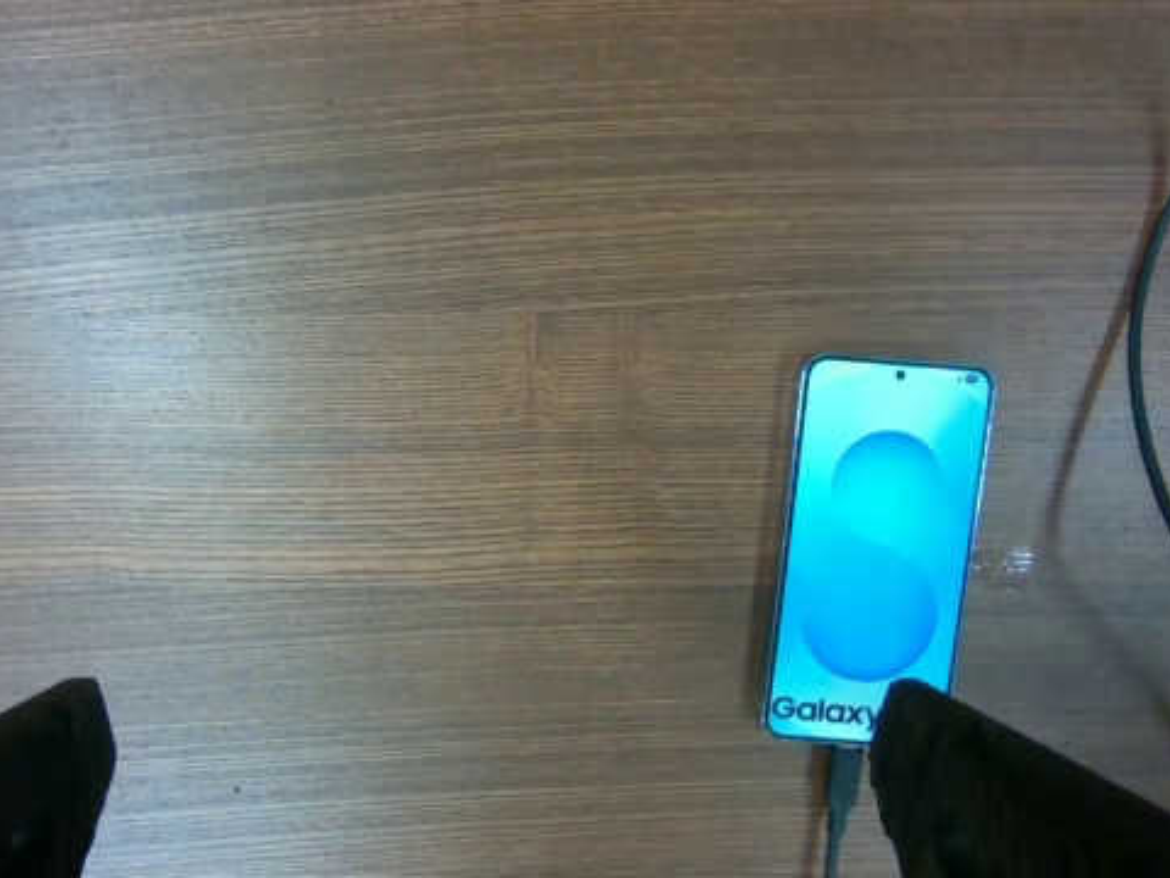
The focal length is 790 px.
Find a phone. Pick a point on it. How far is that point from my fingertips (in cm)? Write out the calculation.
Where the fingertips would meet: pixel (493, 721), depth ≈ 9.5 cm
Phone: pixel (893, 435), depth ≈ 28.6 cm
Forward = object depth - fingertip depth = 28.6 - 9.5 = 19.1 cm
Right of the fingertips ≈ 14.4 cm
Down from the fingertips ≈ -3.6 cm
Straight-line distance = sqrt(forward^2 + right^2 + down^2) = sqrt(19.1^2 + 14.4^2 + (-3.6)^2) = 24.2 cm
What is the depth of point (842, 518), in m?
0.29
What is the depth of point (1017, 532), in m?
0.30
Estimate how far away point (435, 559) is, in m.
0.30
